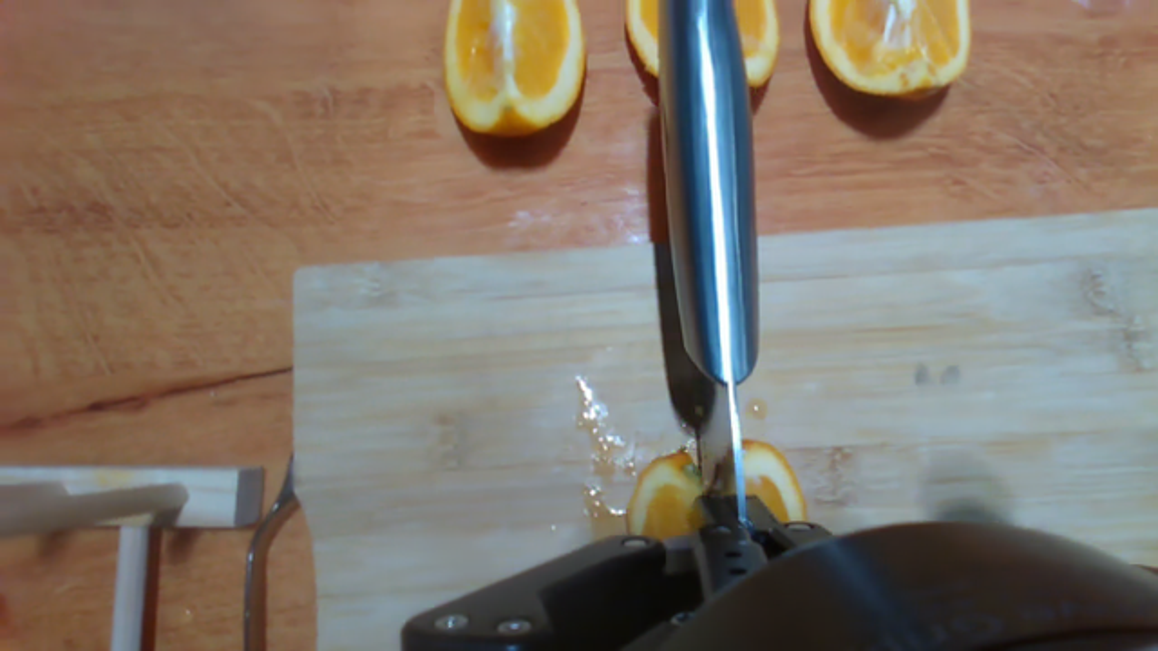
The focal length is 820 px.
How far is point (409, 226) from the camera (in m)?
0.307
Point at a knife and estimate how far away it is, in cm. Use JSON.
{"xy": [706, 114], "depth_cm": 20.4}
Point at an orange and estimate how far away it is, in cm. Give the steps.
Location: (512, 55)
Endpoints: (446, 67), (583, 67)
Apparent size = 583 − 446 = 137 px
Actual size ≈ 5.0 cm
Distance from the camera = focal length × actual size ÷ apparent size = 820 × 5.0 ÷ 137 = 29.9 cm
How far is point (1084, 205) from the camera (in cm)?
29.7
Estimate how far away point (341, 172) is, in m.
0.311
